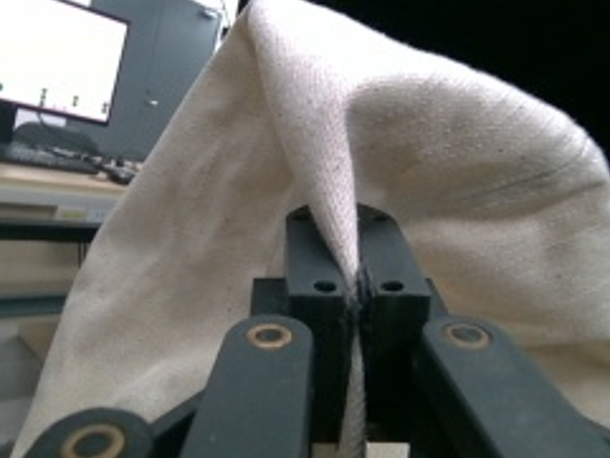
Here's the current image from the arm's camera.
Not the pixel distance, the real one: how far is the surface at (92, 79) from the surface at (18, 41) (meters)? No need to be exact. 0.26 meters.
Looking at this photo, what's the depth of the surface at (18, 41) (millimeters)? 1638 millimeters.
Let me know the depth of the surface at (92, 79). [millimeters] 1835 millimeters.
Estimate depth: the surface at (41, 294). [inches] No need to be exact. 59 inches.
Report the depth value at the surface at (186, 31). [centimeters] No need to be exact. 536 centimeters.
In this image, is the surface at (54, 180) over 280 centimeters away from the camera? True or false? False.
